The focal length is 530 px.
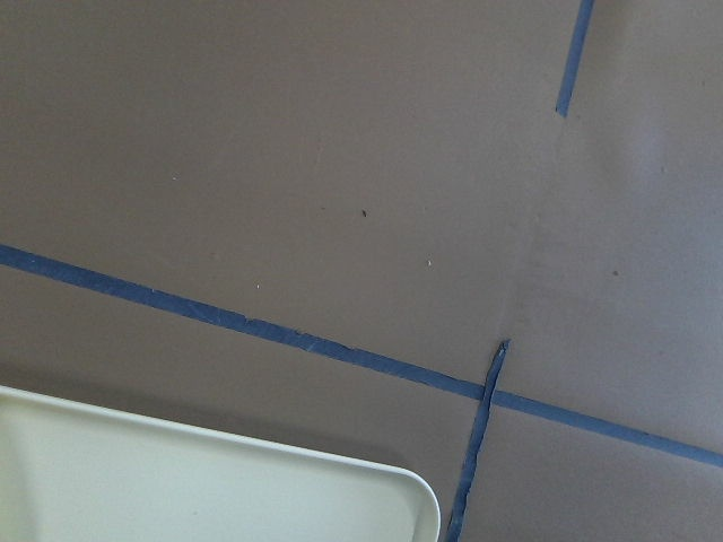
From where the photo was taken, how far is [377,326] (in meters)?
0.33

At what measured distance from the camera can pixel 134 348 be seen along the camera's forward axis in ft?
0.95

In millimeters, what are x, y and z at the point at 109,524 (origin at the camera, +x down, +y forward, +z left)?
(134, 280, 135)

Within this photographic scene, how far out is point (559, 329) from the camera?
0.37 m

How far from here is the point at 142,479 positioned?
28.6cm

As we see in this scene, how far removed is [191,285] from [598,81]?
32.2 cm

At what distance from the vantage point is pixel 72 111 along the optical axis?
0.28 meters

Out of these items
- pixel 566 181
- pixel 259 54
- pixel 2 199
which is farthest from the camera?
pixel 566 181

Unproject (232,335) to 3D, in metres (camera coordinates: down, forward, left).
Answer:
(0.036, 0.305, 0.075)

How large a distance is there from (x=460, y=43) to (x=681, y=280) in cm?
24.7

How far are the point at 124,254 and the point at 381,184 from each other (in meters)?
0.16

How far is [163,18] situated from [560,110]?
0.27 meters

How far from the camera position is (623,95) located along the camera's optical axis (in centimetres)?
39.5

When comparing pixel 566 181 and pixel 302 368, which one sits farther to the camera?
pixel 566 181

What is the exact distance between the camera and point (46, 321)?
27.8 centimetres

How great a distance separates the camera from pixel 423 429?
1.106 ft

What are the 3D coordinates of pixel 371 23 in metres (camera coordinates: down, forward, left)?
(-0.162, 0.338, -0.006)

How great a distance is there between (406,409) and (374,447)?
31mm

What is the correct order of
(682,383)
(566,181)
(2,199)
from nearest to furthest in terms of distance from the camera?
(2,199) < (566,181) < (682,383)

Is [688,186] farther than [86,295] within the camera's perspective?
Yes

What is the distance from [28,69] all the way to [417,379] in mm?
284

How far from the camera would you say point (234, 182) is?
30.9 centimetres

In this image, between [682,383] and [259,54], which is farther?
[682,383]
